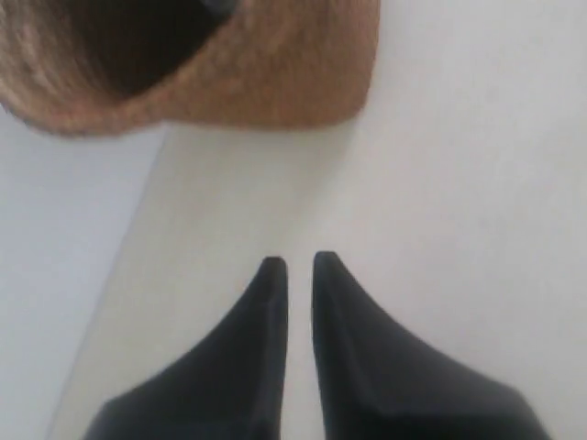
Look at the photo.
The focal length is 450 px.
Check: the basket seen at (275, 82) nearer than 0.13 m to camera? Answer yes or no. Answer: No
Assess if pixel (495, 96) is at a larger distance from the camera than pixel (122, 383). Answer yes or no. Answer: No
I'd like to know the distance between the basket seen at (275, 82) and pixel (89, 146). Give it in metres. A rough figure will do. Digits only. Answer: 0.26
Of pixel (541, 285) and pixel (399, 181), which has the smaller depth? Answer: pixel (541, 285)
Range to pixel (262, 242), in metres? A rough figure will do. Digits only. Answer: 0.46
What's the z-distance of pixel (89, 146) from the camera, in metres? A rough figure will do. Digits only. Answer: 0.44
